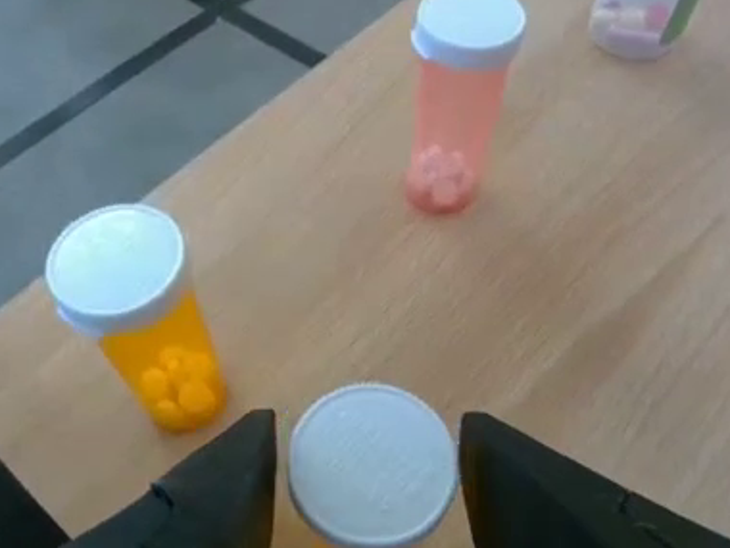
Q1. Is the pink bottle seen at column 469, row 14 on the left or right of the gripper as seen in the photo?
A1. right

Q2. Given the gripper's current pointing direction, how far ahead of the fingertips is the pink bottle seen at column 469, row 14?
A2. 7.3cm

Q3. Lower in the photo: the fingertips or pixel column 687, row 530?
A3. pixel column 687, row 530

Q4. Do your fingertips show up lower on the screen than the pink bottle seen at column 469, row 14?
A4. yes

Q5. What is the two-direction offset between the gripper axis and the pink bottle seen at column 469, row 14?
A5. 2.5cm right, then 7.7cm up

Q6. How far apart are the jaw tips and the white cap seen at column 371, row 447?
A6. 1.6cm

